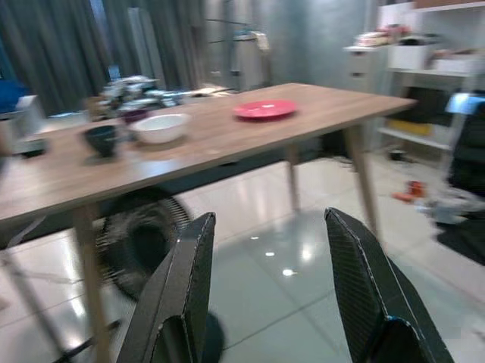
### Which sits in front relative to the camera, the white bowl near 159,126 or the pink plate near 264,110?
the white bowl

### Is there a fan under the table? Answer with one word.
Yes

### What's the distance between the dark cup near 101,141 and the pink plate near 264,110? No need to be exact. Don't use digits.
forty-nine centimetres

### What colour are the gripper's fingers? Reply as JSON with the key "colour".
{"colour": "black"}

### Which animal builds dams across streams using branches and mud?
The beaver

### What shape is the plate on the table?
The plate is round.

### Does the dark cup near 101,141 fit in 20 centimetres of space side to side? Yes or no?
yes

